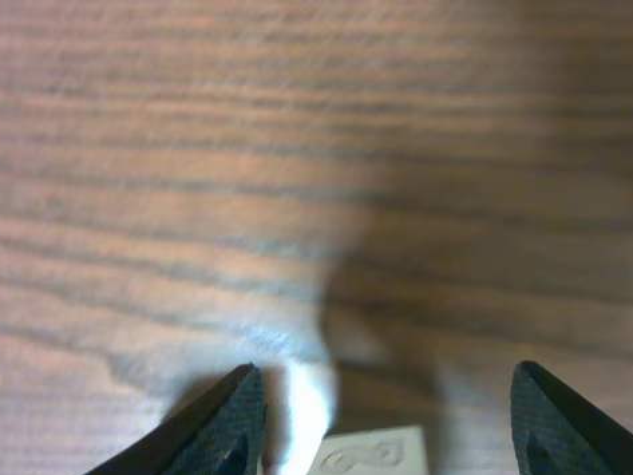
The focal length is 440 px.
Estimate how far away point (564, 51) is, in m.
0.12
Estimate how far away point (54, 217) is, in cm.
13.0
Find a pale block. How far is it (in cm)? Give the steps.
Pixel: (374, 454)
Opposite edges: (317, 453), (426, 453)
Apparent size = 426 − 317 = 109 px
Real size ≈ 3.1 cm
Depth = focal length × real size ÷ apparent size = 440 × 3.1 ÷ 109 = 12.5 cm
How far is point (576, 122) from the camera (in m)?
0.12
